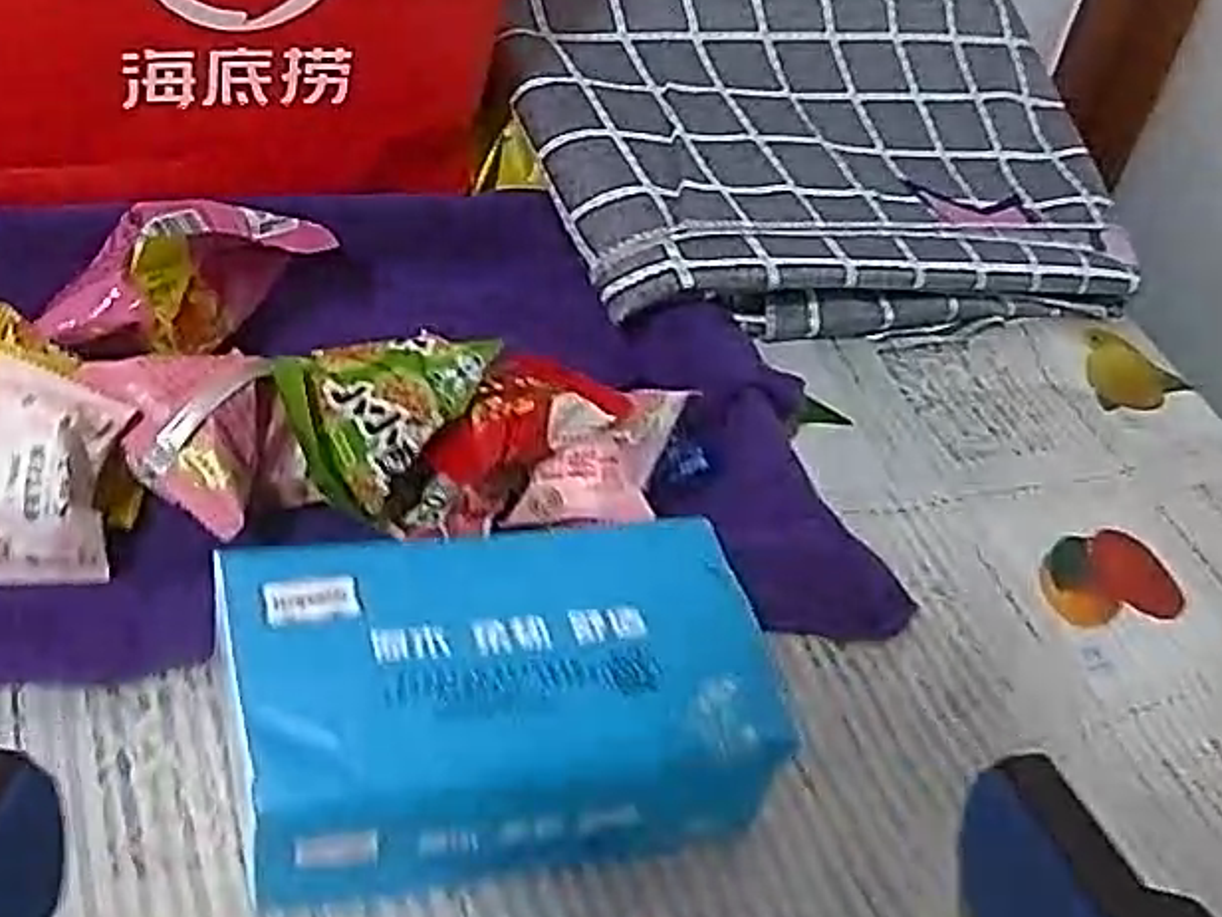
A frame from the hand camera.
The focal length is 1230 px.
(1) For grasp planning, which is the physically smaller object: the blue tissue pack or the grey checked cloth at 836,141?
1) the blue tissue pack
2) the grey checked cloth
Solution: 1)
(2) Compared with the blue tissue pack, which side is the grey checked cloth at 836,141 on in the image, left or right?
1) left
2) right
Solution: 2)
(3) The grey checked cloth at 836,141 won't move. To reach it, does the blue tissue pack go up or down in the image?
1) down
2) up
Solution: 2)
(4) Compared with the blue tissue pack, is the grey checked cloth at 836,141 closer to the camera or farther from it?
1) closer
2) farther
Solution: 2)
